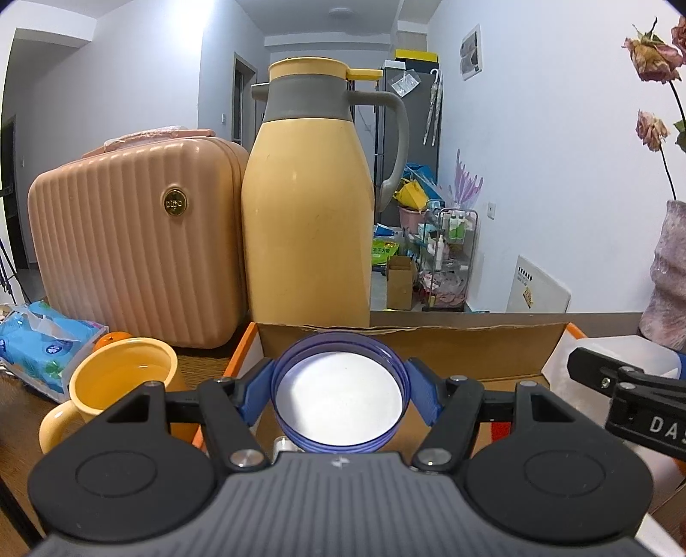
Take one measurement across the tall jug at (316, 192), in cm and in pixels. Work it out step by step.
True size ≈ 14.8 cm
Edge pixels: (242, 185), (390, 200)
Size in pixels = sqrt((390 - 242)^2 + (200 - 185)^2) = 149 px
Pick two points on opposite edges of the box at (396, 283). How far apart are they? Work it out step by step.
True size ≈ 17.1 cm
Edge pixels: (387, 283), (413, 283)
Size in pixels = 413 - 387 = 26 px
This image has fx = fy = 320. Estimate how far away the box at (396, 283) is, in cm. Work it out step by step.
Distance from the camera = focal length * true size / size in pixels = 320 * 17.1 / 26 = 210.5 cm
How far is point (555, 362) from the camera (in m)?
0.288
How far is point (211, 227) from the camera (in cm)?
28.1
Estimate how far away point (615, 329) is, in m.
0.391
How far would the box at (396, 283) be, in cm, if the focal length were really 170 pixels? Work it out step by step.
Distance from the camera = focal length * true size / size in pixels = 170 * 17.1 / 26 = 111.8 cm
